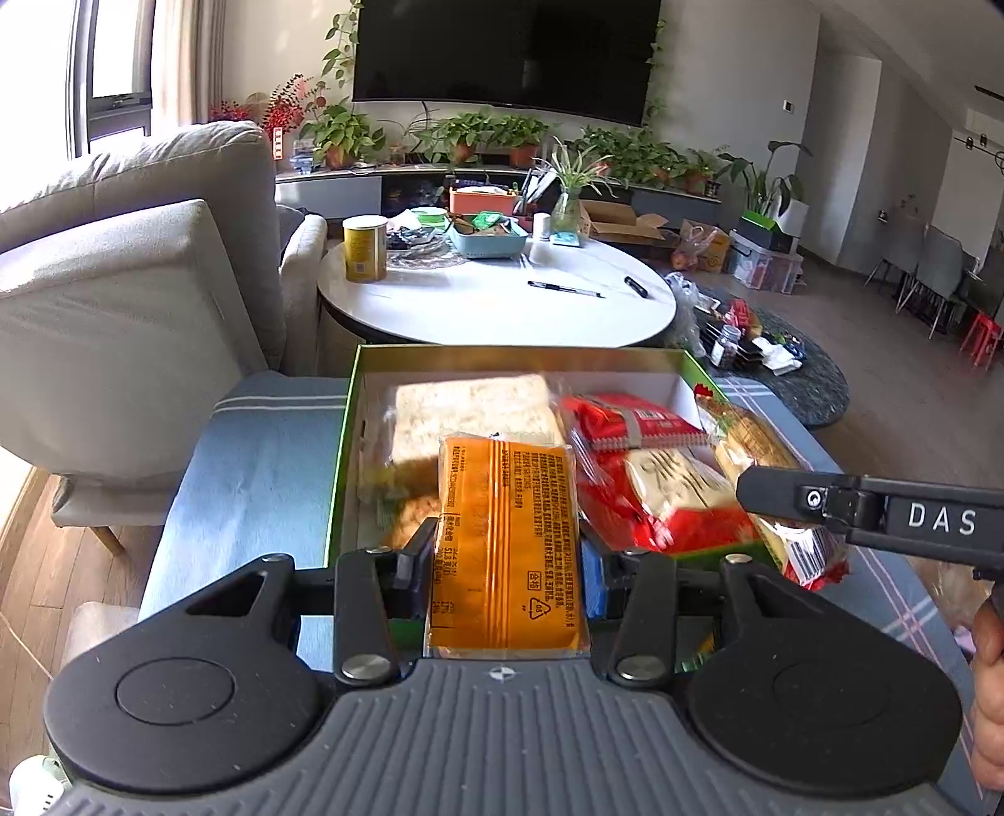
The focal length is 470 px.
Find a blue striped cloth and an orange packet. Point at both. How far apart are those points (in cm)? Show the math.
Blue striped cloth: at (259, 480), depth ~ 30.5 cm
Orange packet: at (507, 536), depth ~ 12.5 cm
Offset across the image ~ 17.6 cm
Depth offset = 30.5 - 12.5 = 18.0 cm
Total distance = sqrt(offset across the image**2 + depth offset**2) = sqrt(17.6**2 + 18.0**2) = 25.2 cm
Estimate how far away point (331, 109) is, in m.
1.713
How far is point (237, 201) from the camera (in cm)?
38.6
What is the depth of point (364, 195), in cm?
195.4
